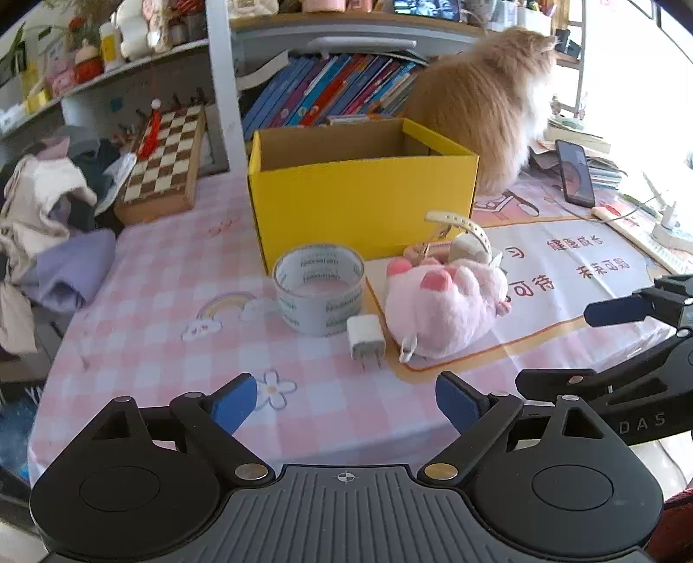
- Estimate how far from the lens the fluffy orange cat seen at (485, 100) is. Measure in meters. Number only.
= 0.432
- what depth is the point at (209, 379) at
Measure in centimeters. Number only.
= 25.0
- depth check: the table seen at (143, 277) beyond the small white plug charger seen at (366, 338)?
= yes
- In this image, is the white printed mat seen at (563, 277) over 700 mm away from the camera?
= no
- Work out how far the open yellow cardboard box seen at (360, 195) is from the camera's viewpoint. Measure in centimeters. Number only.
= 30.8
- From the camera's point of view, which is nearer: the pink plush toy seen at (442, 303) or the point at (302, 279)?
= pink plush toy seen at (442, 303)
